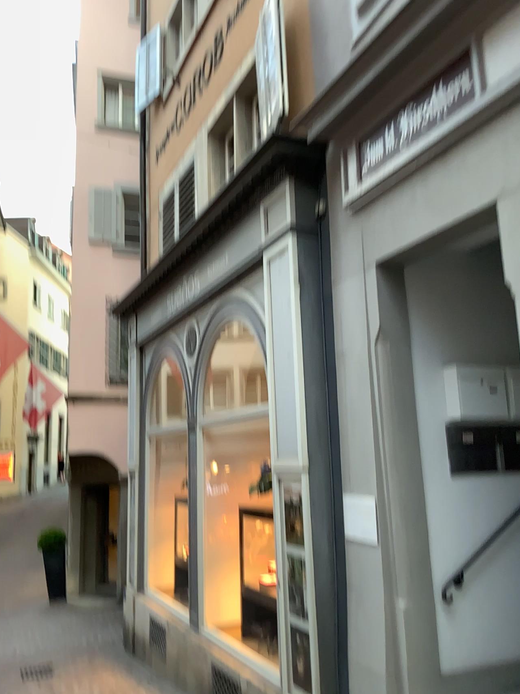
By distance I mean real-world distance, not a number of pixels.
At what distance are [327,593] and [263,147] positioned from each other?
3.13 m

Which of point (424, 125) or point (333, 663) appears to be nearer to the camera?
point (424, 125)

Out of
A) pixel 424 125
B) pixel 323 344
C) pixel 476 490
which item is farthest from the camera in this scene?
pixel 323 344

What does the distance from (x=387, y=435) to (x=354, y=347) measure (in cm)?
62

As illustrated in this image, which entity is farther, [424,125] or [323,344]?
[323,344]

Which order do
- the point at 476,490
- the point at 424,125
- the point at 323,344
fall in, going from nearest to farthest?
the point at 424,125 < the point at 476,490 < the point at 323,344

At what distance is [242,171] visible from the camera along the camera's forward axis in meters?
4.90

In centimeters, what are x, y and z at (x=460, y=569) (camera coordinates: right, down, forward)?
(122, 135, 393)

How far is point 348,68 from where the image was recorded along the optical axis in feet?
12.5

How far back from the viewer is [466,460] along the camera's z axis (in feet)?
13.3

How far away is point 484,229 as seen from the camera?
3308mm

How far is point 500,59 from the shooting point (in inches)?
116

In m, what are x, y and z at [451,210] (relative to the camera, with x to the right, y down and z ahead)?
(1.02, -0.72, 3.40)

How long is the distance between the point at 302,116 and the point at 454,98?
4.08 ft

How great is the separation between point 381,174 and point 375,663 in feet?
9.47

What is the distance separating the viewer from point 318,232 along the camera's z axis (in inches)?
188

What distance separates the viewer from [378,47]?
11.5ft

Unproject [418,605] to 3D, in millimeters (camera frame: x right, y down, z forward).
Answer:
(915, 1494, 3738)

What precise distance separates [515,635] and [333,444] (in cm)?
162

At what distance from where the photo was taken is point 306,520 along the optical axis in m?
4.45

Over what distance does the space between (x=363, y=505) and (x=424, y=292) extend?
4.66 feet

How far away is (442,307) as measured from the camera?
4242mm
